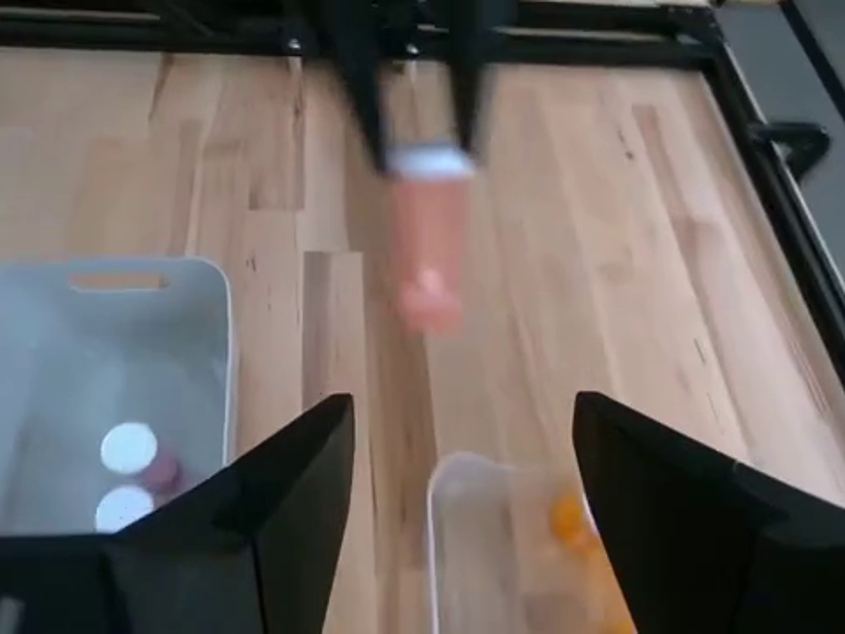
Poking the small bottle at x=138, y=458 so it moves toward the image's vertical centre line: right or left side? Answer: left
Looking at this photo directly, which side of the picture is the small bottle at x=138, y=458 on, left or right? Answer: left
